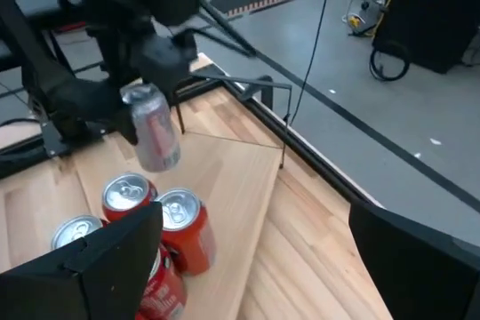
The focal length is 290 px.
**Bucketing x into two bins where bin 0 is the right half, which does the silver can located at x=84, y=225 fall in, column 1 or column 0?**
column 1

**Is the left half of the image free of the silver can located at x=84, y=225?**
no

